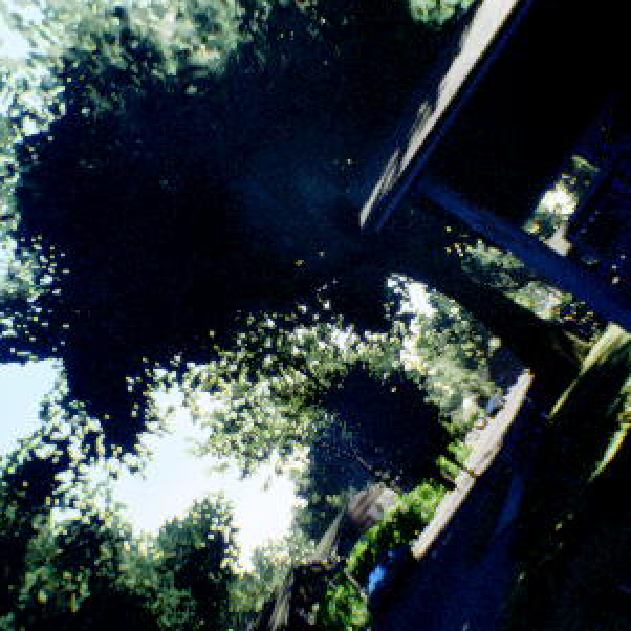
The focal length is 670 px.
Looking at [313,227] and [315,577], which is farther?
[315,577]

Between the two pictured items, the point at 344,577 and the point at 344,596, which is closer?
the point at 344,596

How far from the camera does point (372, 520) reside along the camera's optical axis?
67389mm

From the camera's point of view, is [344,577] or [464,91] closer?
[464,91]

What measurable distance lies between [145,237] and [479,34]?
19.2 m

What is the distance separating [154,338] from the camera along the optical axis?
29.3 m

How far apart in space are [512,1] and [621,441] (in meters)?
9.93

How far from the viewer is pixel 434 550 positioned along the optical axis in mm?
32253

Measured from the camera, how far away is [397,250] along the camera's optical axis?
3281 centimetres

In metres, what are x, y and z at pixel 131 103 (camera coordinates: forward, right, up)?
(24.79, -6.84, 7.89)

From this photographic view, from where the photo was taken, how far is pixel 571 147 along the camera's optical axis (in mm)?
15637

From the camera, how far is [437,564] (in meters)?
27.2

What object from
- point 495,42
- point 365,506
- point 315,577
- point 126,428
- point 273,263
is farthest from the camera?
point 365,506

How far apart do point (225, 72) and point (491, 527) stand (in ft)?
60.1

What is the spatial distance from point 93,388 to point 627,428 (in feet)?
82.5

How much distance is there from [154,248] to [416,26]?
12374mm

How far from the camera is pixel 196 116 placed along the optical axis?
79.9 ft

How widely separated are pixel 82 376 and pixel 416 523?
30.4 metres

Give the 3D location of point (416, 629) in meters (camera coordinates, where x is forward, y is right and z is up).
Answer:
(20.20, 3.00, -9.31)

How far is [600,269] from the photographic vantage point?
57409 millimetres

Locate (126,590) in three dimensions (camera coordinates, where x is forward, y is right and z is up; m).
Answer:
(50.24, -13.83, -20.11)

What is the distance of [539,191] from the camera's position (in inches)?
634

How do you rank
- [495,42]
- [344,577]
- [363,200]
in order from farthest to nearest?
1. [344,577]
2. [363,200]
3. [495,42]
